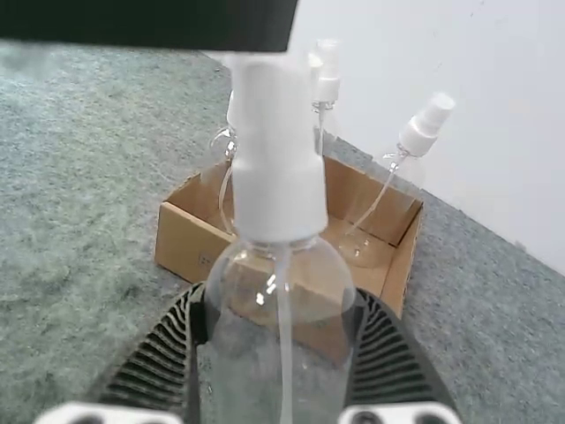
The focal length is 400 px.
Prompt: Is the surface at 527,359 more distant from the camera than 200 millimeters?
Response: Yes.

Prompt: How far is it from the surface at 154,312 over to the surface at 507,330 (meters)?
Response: 0.245 meters.

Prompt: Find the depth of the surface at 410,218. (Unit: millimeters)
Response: 337 millimeters.

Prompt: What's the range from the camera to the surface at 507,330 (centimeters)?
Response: 29.0 centimeters.

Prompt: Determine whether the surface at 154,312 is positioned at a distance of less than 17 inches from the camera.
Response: Yes.

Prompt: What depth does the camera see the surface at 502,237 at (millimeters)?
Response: 422 millimeters.

